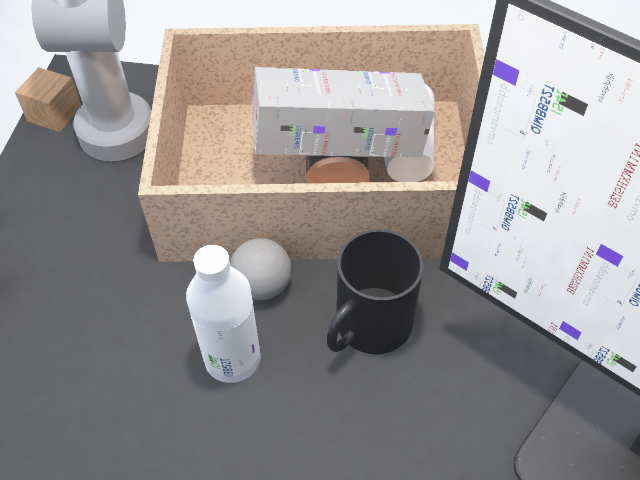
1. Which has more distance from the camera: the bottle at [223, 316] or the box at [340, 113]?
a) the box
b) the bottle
a)
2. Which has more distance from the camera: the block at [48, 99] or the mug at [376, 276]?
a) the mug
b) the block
b)
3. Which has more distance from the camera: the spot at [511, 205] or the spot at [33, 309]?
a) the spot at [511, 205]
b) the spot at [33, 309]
b)
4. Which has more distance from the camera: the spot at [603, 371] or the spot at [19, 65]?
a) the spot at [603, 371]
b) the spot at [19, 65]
b)
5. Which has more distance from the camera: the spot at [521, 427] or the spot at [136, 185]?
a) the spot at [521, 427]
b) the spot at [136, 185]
b)
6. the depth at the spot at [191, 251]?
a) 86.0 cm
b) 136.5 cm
a)
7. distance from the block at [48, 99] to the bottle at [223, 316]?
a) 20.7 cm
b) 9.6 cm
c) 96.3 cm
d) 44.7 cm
d)
